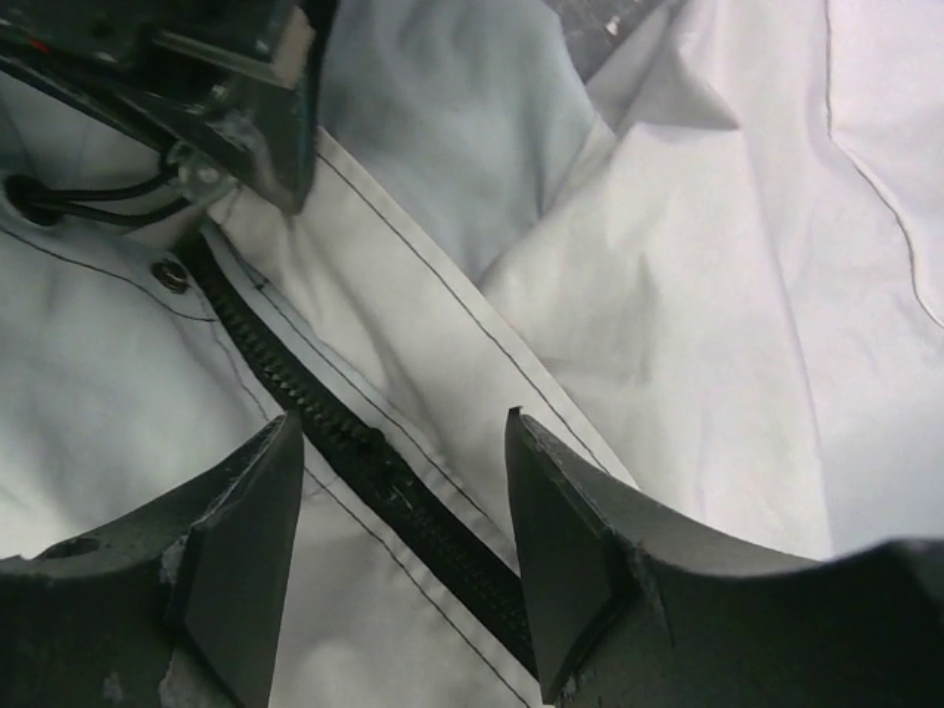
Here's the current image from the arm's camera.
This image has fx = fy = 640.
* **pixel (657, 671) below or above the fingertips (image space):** below
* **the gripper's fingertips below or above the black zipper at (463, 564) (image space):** above
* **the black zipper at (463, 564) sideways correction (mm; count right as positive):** 16
